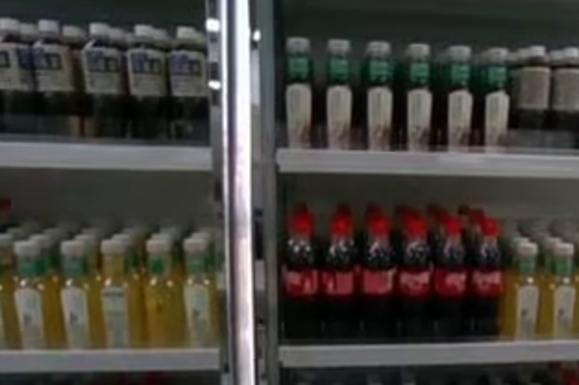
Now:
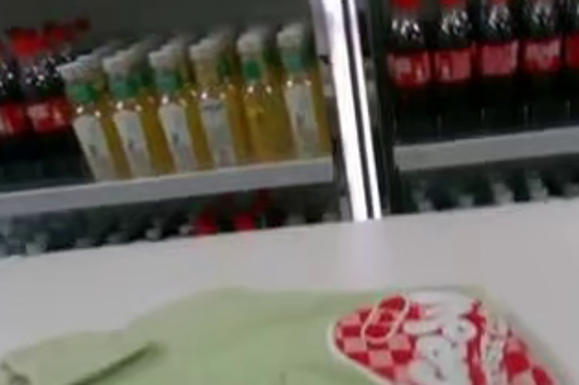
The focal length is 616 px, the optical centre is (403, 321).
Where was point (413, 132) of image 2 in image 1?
[299, 333]
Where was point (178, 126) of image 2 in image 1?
[77, 308]
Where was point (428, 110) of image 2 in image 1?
[313, 316]
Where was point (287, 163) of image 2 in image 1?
[179, 350]
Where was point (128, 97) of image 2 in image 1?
[33, 276]
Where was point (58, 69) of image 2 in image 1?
out of view
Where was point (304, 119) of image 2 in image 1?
[199, 313]
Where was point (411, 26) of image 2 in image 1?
[304, 246]
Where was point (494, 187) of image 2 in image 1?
out of view
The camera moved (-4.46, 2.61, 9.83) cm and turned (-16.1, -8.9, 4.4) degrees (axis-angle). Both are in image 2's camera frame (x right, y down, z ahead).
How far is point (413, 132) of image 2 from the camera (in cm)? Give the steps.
Match in image 1: (299, 333)
Lens distortion: small
Without the rotation = (299, 333) rotated by (16.1, 8.9, -4.4) degrees = (389, 162)
Disparity in y = 162 - 132 = 30 px
Pixels from centre = 162 - 321 = -159 px
Depth = (focal length * move down - pixels from centre * move ahead) / disparity = (616 * 2.61 - (-159) * 9.83) / 30 = (1607.76 - (-1562.97)) / 30 = 3170.73 / 30 = 105.7 cm
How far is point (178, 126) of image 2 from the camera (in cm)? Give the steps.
Match in image 1: (77, 308)
Lens distortion: small
Without the rotation = (77, 308) rotated by (16.1, 8.9, -4.4) degrees = (175, 157)
Disparity in y = 157 - 126 = 31 px
Pixels from centre = 157 - 321 = -164 px
Depth = (focal length * move down - pixels from centre * move ahead) / disparity = (616 * 2.61 - (-164) * 9.83) / 31 = (1607.76 - (-1612.12)) / 31 = 3219.88 / 31 = 103.9 cm
